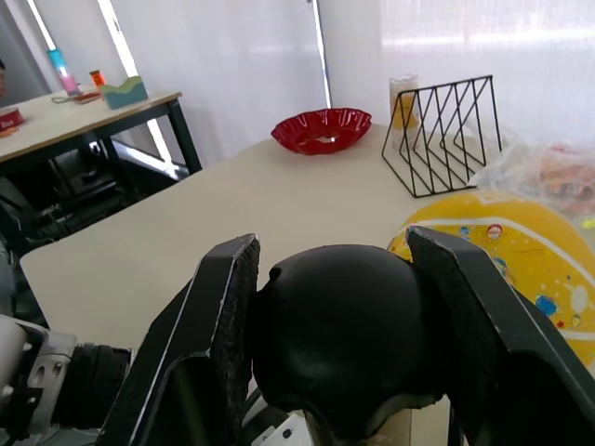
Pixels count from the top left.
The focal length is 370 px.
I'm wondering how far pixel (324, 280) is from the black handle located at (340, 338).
About 1.4 cm apart.
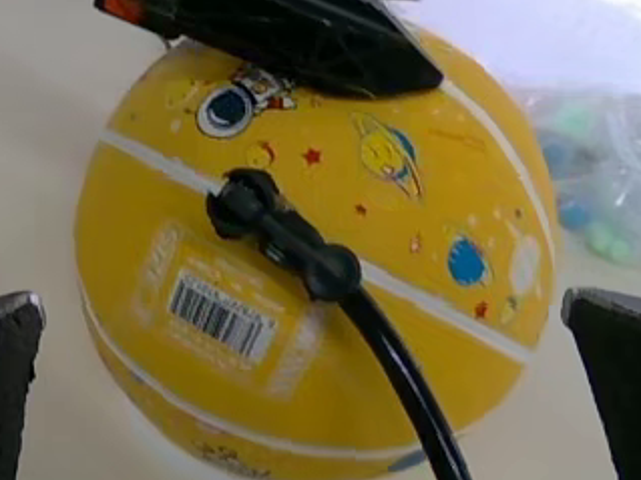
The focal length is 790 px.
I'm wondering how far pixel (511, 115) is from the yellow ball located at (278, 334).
About 10.5 cm apart.
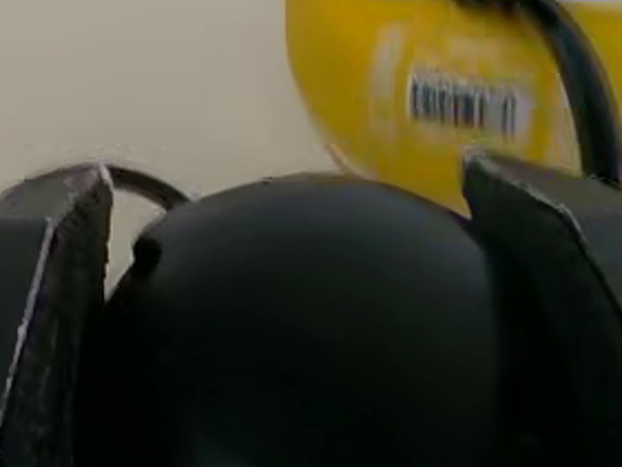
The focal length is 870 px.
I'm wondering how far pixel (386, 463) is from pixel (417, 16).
About 17.7 cm apart.
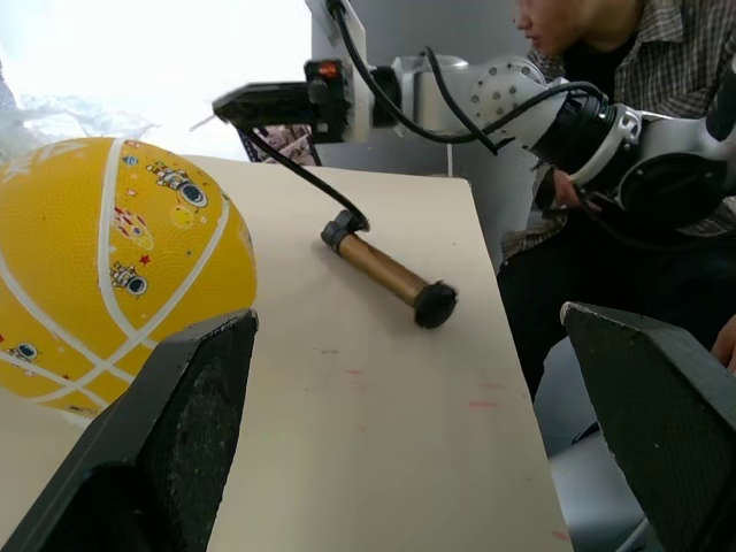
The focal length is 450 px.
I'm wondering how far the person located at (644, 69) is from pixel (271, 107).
About 80.5 cm apart.
